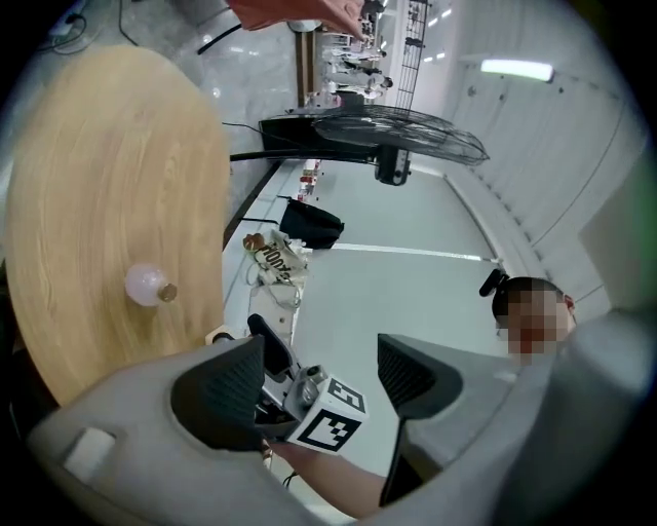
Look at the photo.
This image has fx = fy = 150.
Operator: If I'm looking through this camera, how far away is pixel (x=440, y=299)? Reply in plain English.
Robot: In camera coordinates, pixel (x=440, y=299) has a depth of 101.4 cm.
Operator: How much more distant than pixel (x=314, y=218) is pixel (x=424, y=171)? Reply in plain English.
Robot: Subtracting the depth of pixel (x=314, y=218) from that of pixel (x=424, y=171) gives 101.3 cm.
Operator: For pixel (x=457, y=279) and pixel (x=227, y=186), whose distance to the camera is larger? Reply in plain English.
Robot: Of the pair pixel (x=457, y=279) and pixel (x=227, y=186), the one farther out is pixel (x=457, y=279).
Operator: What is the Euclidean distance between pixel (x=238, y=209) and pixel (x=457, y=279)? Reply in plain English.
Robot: The straight-line distance between pixel (x=238, y=209) and pixel (x=457, y=279) is 197.4 cm.
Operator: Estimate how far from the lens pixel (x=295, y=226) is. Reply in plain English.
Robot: Seen from the camera, pixel (x=295, y=226) lies at a depth of 115.9 cm.
